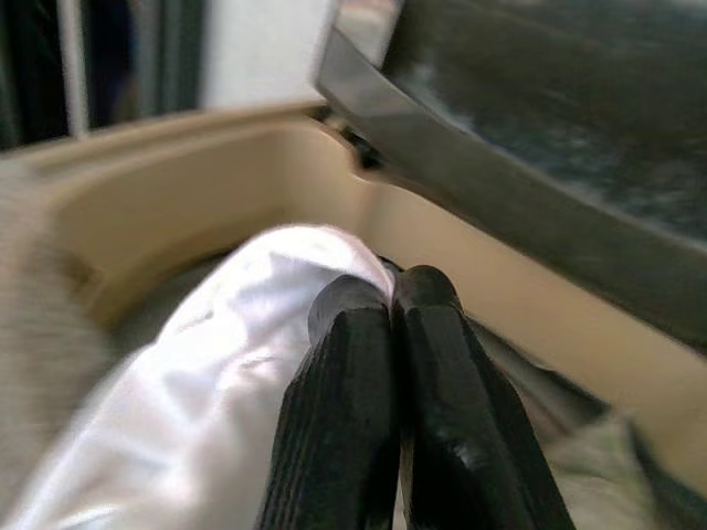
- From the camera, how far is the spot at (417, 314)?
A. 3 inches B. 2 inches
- A
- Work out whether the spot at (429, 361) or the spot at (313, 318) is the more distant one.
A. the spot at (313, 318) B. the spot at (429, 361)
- A
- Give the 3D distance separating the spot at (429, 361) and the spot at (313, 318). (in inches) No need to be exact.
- 1 inch.
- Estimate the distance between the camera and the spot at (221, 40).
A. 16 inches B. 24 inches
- B
